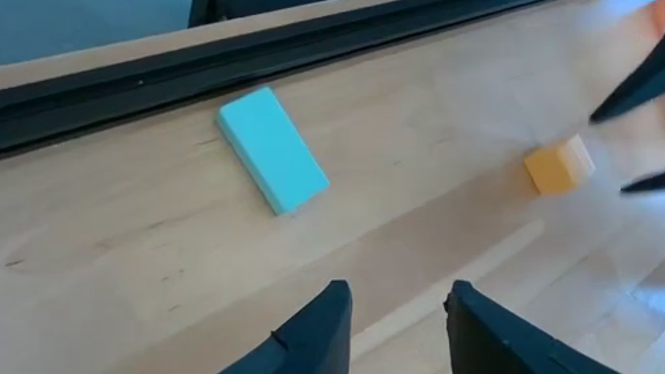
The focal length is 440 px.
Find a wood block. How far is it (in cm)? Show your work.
Position in the image: (559, 164)
Edges: (533, 179), (587, 154)
Size in pixels = √((587 − 533)² + (179 − 154)²) = 60 px
Actual size ≈ 4.5 cm
Depth = focal length × actual size ÷ size in pixels = 440 × 4.5 ÷ 60 = 33.0 cm
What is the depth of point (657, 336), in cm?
36.7
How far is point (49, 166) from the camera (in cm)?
18.6
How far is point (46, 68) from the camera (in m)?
0.183
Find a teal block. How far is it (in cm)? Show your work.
Position in the image: (256, 123)
Edges: (239, 99), (305, 201)
Size in pixels = √((305 − 239)² + (201 − 99)²) = 121 px
Actual size ≈ 6.0 cm
Depth = focal length × actual size ÷ size in pixels = 440 × 6.0 ÷ 121 = 21.8 cm
